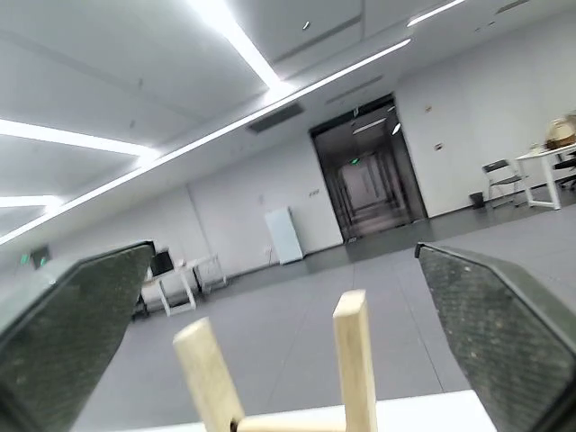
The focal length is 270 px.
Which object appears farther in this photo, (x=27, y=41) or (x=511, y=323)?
(x=27, y=41)

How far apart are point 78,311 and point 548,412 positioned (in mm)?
109

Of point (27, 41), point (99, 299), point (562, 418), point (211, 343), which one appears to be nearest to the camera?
point (562, 418)

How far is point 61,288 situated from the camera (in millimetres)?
65

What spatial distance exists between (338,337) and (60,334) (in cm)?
14.3

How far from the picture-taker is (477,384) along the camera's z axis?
0.240 feet

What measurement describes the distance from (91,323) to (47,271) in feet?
0.056

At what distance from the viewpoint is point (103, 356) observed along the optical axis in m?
0.076

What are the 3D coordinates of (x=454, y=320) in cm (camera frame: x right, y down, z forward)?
(4.9, 2.6, 7.9)

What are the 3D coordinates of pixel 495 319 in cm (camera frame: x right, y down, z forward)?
(5.0, 2.1, 6.6)

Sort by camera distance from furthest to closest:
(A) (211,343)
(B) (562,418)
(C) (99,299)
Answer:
1. (A) (211,343)
2. (C) (99,299)
3. (B) (562,418)

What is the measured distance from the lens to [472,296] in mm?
72

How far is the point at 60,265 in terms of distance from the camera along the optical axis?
0.069 m

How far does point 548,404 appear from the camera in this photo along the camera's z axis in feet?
0.180

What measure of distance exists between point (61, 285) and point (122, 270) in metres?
0.017

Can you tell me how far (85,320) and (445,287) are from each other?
10.1cm

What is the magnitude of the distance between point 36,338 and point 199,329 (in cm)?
19.8

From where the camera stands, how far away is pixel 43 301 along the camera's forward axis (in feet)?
0.204

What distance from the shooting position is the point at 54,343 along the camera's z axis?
6.4 cm

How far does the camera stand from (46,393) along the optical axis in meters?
0.062

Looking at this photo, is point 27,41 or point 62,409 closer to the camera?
point 62,409

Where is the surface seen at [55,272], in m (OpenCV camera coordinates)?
(-0.057, 0.010, 0.067)

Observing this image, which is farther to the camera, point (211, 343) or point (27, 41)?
point (27, 41)
